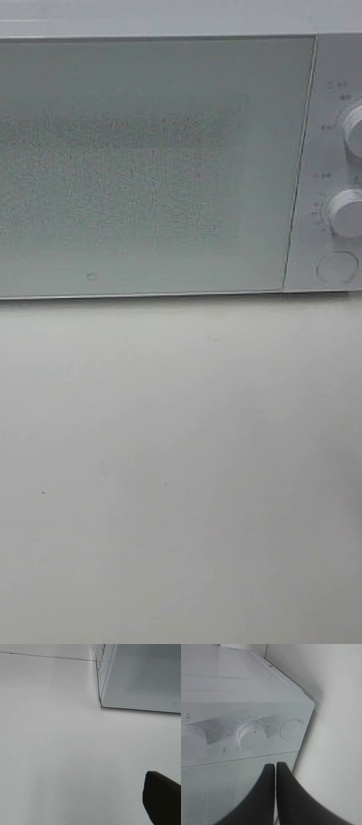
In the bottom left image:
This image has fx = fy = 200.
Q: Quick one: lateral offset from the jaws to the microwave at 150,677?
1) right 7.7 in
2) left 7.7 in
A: 1)
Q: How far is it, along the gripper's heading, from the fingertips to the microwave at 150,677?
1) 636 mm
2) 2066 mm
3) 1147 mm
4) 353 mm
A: 4)
